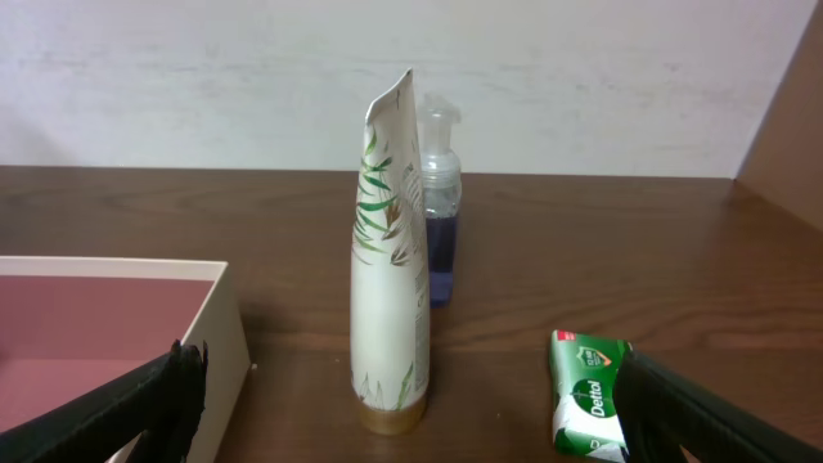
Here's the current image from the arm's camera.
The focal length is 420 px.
1. Of the two ends of the x-interval covering the green Dettol soap and the white leaf-printed tube, which, left or right, is set by the green Dettol soap?
1. right
2. left
1
2. If the green Dettol soap stays put and the white leaf-printed tube is nudged sideways toward it, is the white leaf-printed tube nudged left or right?
1. left
2. right
2
3. If the picture loses rows of pixels from its top, does the white leaf-printed tube outlast the green Dettol soap?
1. no
2. yes
1
